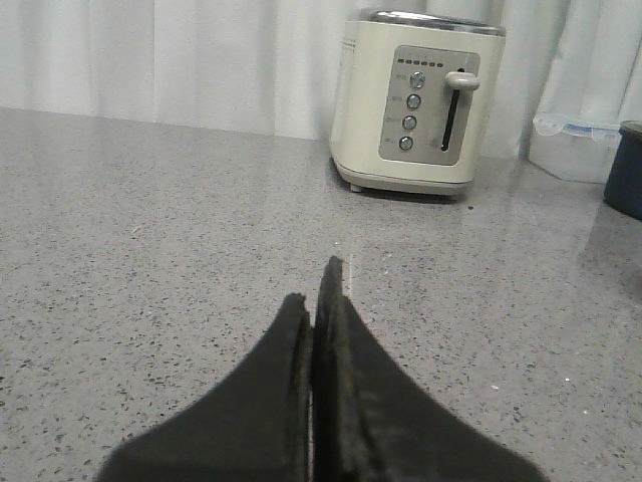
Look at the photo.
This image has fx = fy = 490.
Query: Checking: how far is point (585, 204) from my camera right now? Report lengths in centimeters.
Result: about 58.3 centimeters
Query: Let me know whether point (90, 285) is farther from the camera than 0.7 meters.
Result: no
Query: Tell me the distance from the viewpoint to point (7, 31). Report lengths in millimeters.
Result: about 693 millimeters
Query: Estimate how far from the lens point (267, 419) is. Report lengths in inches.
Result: about 2.6 inches
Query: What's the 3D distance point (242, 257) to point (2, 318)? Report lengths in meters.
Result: about 0.149 meters
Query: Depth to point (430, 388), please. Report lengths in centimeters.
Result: about 24.7 centimeters
